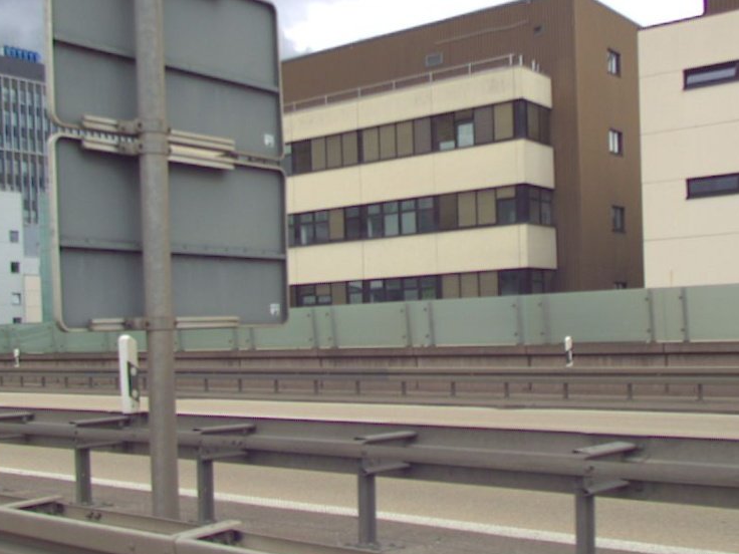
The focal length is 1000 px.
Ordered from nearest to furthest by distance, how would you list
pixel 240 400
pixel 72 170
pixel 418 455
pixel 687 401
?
1. pixel 72 170
2. pixel 418 455
3. pixel 687 401
4. pixel 240 400

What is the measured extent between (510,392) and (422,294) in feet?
115

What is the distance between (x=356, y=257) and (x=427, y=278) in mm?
4995

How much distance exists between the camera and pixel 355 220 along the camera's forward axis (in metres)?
58.2

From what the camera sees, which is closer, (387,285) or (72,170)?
(72,170)

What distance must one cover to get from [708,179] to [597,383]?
2209cm

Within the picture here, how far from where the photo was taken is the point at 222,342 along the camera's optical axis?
2721 cm

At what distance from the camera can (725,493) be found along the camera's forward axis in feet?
14.9

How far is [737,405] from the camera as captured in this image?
17403mm

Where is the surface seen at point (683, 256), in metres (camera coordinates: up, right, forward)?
(0.73, 11.99, 38.80)

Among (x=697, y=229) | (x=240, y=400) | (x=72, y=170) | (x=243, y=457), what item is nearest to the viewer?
(x=72, y=170)

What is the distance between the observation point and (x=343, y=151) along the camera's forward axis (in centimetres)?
5859

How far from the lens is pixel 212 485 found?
8995 millimetres

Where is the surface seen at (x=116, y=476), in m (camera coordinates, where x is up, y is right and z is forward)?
(-1.93, -2.51, 9.78)

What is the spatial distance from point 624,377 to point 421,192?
37533 millimetres

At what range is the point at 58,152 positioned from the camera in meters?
4.52

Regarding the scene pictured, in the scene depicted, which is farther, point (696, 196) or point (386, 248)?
point (386, 248)

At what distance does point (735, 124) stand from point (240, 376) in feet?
74.1

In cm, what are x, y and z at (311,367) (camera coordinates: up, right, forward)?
(-223, -146, 2498)

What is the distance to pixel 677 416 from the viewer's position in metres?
17.0

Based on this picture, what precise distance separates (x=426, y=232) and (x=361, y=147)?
818cm

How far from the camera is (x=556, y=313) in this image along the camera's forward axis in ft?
67.5

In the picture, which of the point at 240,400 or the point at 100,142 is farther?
the point at 240,400
